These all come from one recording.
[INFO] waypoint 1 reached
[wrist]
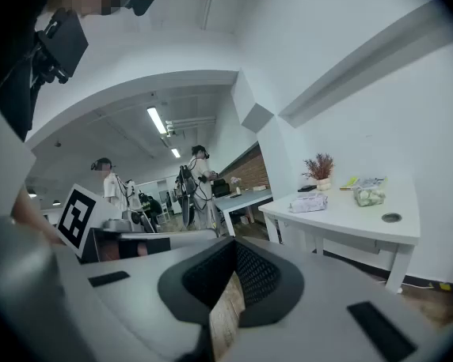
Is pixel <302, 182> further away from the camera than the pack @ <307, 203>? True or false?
True

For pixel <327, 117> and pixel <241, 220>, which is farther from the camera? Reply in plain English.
My answer is pixel <241, 220>.

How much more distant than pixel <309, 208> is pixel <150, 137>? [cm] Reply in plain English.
About 311.6cm.

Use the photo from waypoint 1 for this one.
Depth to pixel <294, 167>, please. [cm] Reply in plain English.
That's 94.9cm.

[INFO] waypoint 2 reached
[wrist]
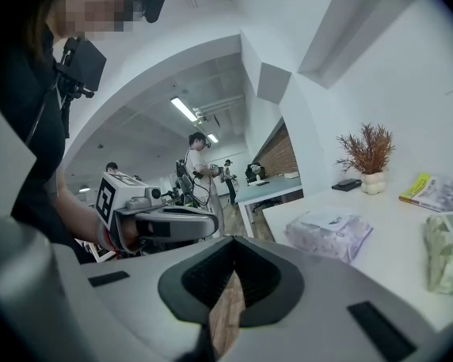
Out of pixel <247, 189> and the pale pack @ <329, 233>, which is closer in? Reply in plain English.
The pale pack @ <329, 233> is nearer the lens.

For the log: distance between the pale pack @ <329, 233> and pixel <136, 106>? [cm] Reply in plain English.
Somewhere around 388.5cm.

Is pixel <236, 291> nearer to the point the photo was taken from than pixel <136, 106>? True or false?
True

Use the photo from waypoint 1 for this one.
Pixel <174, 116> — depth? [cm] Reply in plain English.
298.2cm from the camera.

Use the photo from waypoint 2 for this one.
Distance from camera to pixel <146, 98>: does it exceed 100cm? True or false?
True

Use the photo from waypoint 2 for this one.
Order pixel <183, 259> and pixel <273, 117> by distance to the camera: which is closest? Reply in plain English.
Pretty sure it's pixel <183, 259>.

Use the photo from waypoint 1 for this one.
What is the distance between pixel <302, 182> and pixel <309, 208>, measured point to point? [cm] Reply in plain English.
It's about 59.7cm.

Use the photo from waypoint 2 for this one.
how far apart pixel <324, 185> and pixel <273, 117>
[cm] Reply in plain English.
Looks like 109.4cm.

